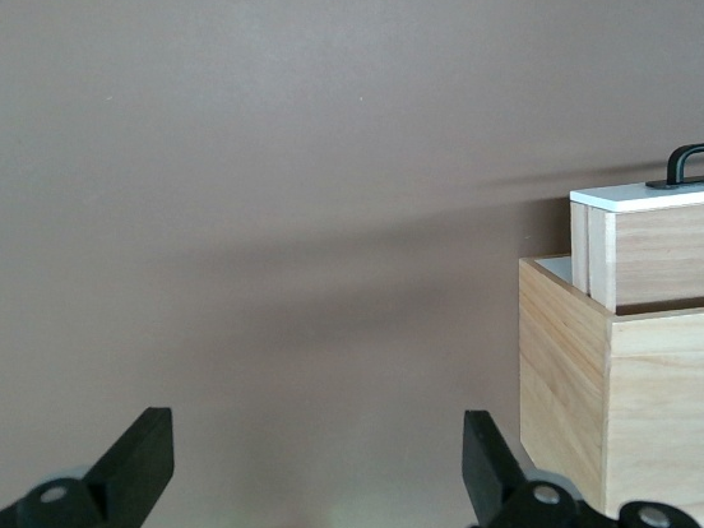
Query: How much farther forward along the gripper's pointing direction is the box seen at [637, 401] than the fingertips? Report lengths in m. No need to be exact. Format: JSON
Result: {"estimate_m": 0.25}
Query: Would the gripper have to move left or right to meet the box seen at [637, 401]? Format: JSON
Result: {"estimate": "right"}
